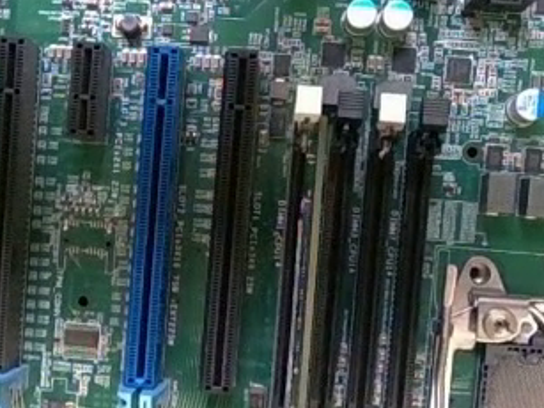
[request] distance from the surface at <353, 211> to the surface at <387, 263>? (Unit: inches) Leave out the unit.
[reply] 0.6
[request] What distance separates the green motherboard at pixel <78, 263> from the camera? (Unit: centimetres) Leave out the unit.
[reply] 19.1
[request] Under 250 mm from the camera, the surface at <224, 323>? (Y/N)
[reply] Y
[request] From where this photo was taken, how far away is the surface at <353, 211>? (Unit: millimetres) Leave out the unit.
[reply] 189
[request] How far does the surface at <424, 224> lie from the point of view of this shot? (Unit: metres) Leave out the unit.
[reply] 0.185
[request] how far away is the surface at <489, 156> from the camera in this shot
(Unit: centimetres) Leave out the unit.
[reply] 19.0
